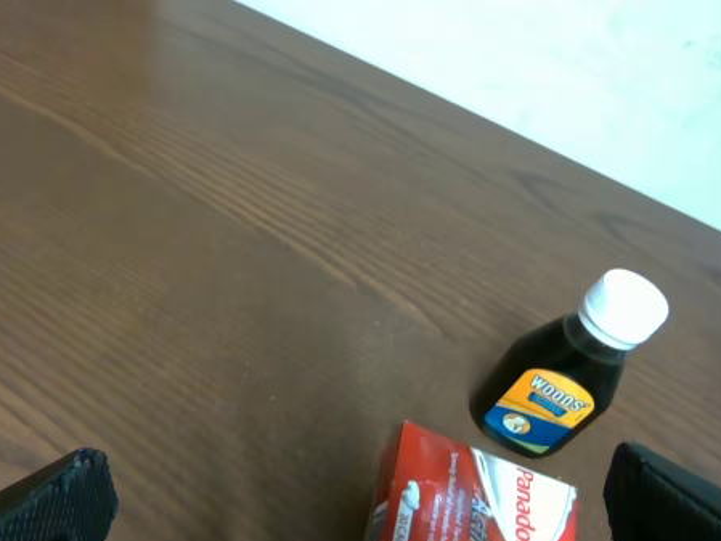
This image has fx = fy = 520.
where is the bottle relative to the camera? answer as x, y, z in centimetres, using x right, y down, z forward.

(9.4, 5.0, 24.8)

